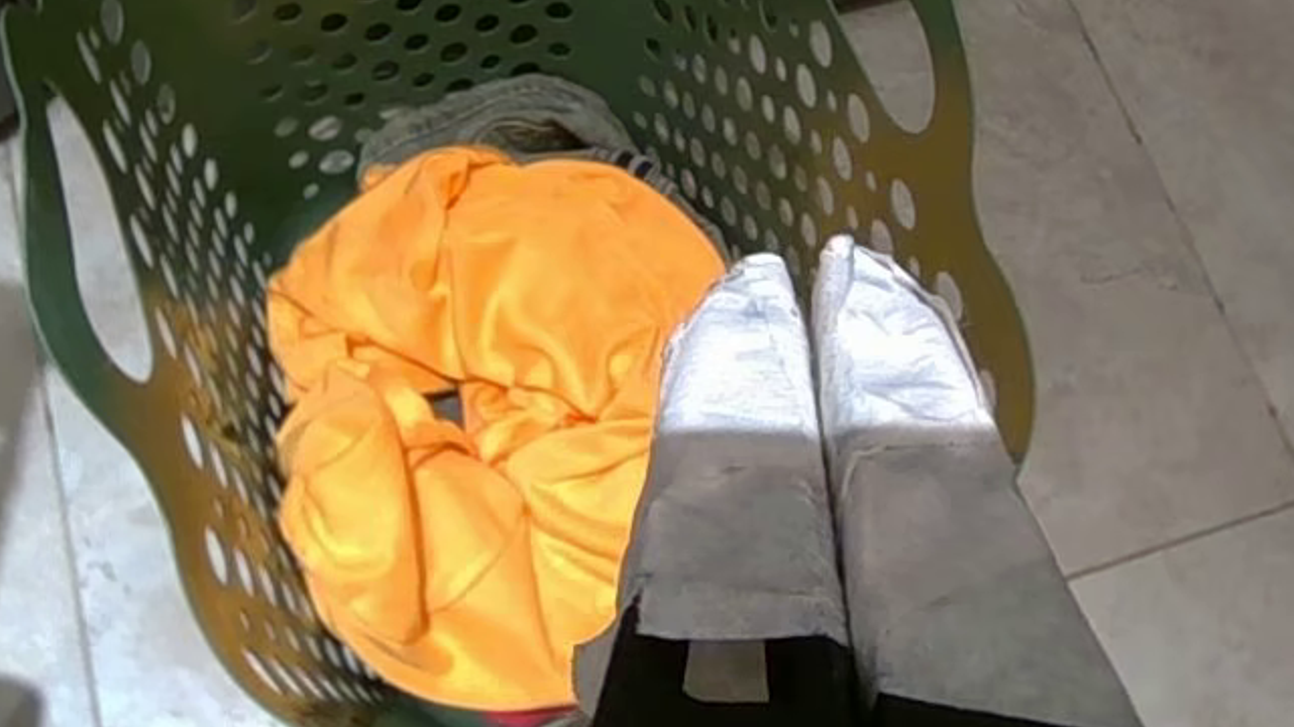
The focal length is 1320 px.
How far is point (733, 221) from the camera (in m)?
0.669
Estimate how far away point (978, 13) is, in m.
0.872
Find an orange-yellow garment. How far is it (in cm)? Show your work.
Pixel: (499, 281)
Edges: (371, 661), (533, 161)
Size in pixels = √((533 − 371)² + (661 − 161)²) = 526 px
Actual size ≈ 24.5 cm
Depth = focal length × actual size ÷ size in pixels = 1320 × 24.5 ÷ 526 = 61.5 cm
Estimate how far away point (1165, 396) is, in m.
0.777
